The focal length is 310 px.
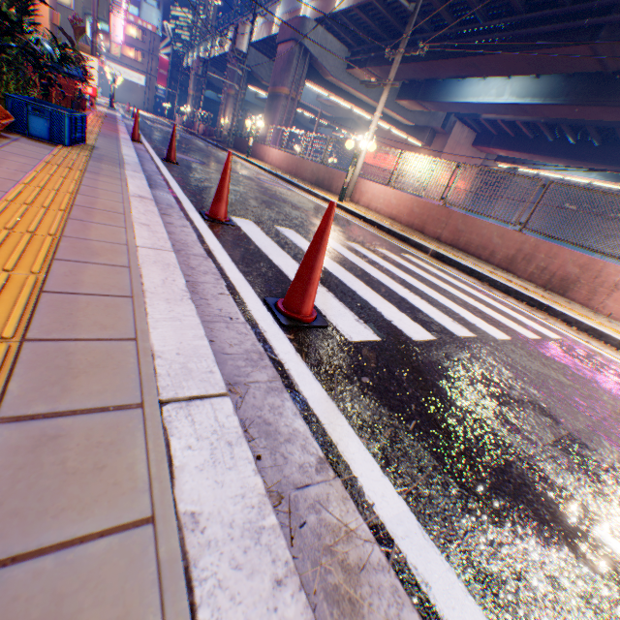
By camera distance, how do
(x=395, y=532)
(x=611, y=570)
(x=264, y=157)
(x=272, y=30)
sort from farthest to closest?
1. (x=272, y=30)
2. (x=264, y=157)
3. (x=611, y=570)
4. (x=395, y=532)

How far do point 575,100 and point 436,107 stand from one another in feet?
33.3

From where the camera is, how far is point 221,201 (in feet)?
13.0

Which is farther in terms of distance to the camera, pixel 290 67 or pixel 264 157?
pixel 290 67

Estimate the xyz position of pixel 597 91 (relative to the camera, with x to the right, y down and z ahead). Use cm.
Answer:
(1419, -1079, 1531)

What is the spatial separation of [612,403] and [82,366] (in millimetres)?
4022

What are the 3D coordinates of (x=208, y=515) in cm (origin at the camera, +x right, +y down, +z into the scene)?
(-24, 49, 73)

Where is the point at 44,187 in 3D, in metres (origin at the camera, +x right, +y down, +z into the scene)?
(-2.03, -0.94, 2.37)

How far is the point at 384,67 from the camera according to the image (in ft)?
65.8

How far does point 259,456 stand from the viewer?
3.75 ft

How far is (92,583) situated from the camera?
57 cm

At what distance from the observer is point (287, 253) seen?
3.78 meters

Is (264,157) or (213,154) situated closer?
(213,154)

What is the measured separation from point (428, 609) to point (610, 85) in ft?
75.6

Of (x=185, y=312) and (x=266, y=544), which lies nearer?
(x=266, y=544)

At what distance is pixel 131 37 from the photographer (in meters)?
51.1

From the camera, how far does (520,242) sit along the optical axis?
771 centimetres

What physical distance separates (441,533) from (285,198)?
8799 millimetres

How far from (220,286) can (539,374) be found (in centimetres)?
297

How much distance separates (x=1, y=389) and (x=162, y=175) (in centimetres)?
585

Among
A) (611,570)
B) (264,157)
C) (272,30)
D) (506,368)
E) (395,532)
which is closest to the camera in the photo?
(395,532)

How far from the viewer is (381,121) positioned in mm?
28266

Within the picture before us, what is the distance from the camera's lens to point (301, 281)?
2162mm
